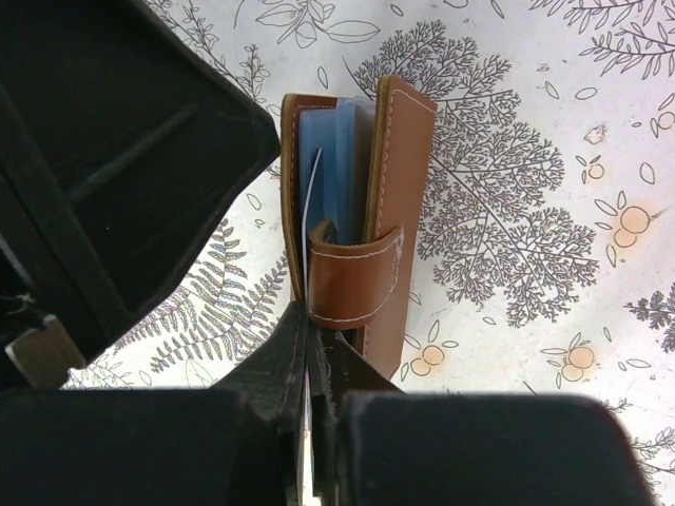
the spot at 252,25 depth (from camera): 185 mm
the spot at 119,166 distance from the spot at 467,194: 141 mm
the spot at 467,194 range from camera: 188 mm
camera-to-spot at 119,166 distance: 83 mm
